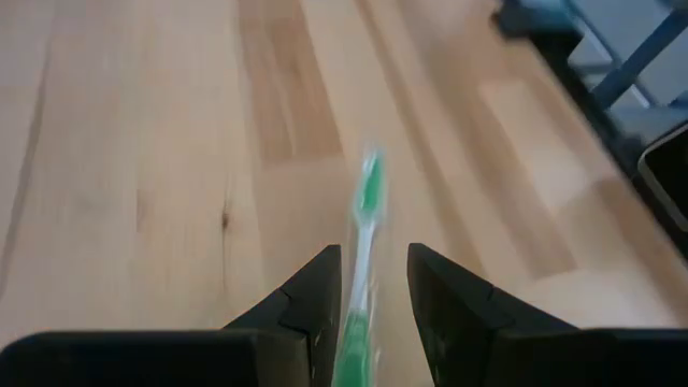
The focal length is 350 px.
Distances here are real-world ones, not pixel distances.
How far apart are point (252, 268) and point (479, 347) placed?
0.306 feet

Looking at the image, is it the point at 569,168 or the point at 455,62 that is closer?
the point at 569,168

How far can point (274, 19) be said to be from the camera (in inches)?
8.18

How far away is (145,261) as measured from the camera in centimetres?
13.0

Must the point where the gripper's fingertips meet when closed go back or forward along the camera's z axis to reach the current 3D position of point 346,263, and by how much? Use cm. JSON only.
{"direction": "forward", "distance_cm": 3.0}

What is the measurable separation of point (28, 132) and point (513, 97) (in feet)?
0.796

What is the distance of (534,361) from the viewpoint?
0.156 feet

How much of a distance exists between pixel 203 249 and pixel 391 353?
0.265ft

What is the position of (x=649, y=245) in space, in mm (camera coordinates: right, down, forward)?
(142, 23, 161)

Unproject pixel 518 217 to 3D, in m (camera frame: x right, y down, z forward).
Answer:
(0.080, 0.010, 0.160)

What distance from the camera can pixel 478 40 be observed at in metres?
0.224

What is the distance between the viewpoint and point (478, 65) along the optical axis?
0.211 meters

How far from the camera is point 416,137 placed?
0.578 feet

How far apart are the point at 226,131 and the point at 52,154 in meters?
0.072

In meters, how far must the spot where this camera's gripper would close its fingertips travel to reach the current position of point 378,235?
0.037

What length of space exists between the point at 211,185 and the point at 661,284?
0.202 meters

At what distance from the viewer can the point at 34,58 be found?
17.1 centimetres

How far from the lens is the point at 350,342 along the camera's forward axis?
0.123 meters

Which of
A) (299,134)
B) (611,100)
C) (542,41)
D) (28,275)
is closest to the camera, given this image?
(28,275)

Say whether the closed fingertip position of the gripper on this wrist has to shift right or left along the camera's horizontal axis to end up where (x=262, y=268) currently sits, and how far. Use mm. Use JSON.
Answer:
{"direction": "left", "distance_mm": 42}

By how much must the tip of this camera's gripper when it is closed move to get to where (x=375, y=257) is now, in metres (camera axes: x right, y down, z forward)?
(0.002, 0.006, 0.032)

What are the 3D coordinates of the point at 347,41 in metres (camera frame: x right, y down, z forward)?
(0.001, -0.092, 0.206)

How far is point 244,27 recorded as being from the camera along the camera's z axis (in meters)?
0.201

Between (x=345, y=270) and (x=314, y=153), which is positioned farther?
(x=314, y=153)

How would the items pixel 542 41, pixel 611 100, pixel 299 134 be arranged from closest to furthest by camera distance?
pixel 299 134 → pixel 611 100 → pixel 542 41

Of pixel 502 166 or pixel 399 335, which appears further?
pixel 502 166
